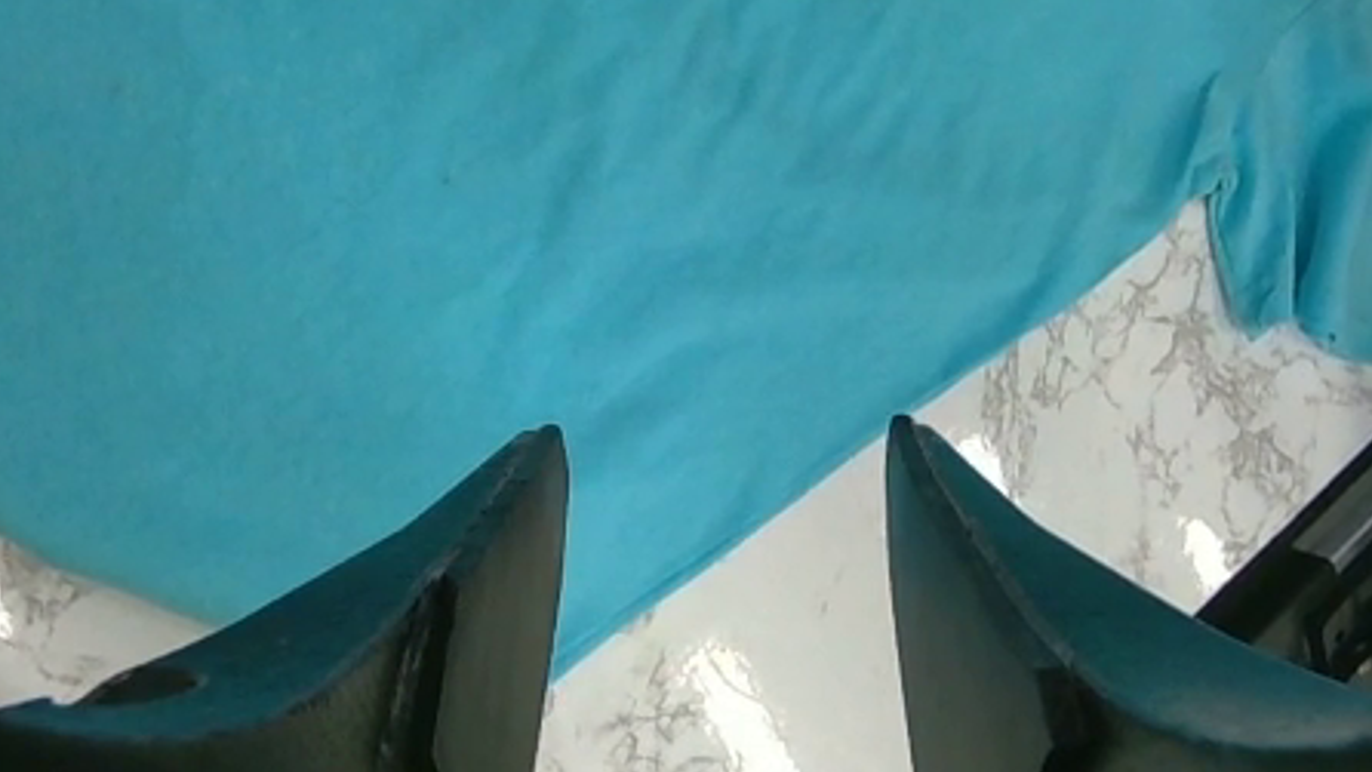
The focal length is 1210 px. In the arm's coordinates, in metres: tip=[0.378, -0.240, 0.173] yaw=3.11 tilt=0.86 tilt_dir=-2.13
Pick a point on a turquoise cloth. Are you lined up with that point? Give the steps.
Turquoise cloth: pixel (349, 16)
Going straight down, the gripper lands at: (386, 283)
Offset right in the image ≈ -0.006 m
Offset up in the image ≈ 0.062 m
Image right, in the arm's axes = (cos(yaw), sin(yaw)) = (cos(3.11), sin(3.11)) = (-1.000, 0.032)
Image up, in the arm's axes = (-sin(yaw), cos(yaw)) = (-0.032, -1.000)
Move = offset right · image right + offset up · image up = -0.006 · (-1.000, 0.032) + 0.062 · (-0.032, -1.000) = (0.004, -0.062) m
Target = tip + move = (0.378, -0.240) + (0.004, -0.062) = (0.382, -0.302) m
Distance to move = √(0.004² + (-0.062)²) = 0.062 m
Lined up (within 0.02 m)? 0.062 ≥ 0.02, so no
